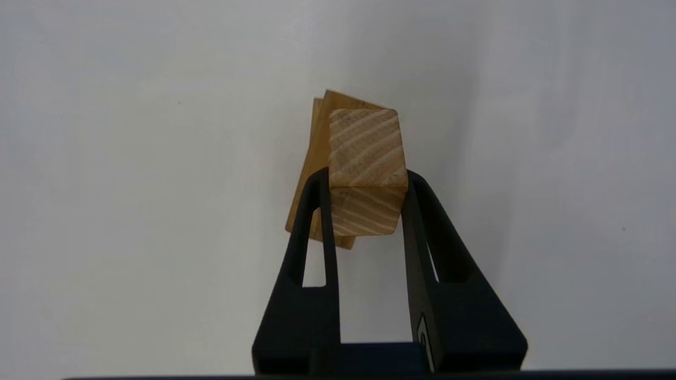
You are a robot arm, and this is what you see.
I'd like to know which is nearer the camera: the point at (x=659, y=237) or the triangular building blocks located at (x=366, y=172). triangular building blocks located at (x=366, y=172)
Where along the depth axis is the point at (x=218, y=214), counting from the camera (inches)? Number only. 7.1
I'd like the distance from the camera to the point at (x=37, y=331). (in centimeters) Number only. 19.4
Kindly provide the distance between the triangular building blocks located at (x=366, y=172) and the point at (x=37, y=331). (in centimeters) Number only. 21.9
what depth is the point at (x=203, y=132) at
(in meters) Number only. 0.170
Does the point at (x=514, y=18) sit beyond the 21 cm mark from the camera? No
